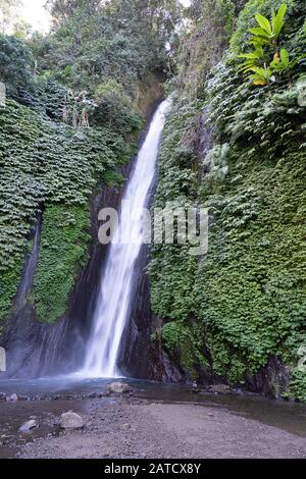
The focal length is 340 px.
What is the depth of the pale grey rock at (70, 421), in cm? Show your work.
Edges: (59, 421), (83, 421)
True size ~ 31.7 cm
Size in pixels = 83 - 59 = 24 px
Distance = focal length * true size / size in pixels = 340 * 31.7 / 24 = 449.1 cm
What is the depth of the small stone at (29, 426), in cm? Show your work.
Edges: (19, 431), (36, 420)
True size ~ 25.4 cm
Size in pixels = sqrt((36 - 19)**2 + (431 - 420)**2) = 20 px
Distance = focal length * true size / size in pixels = 340 * 25.4 / 20 = 431.8 cm
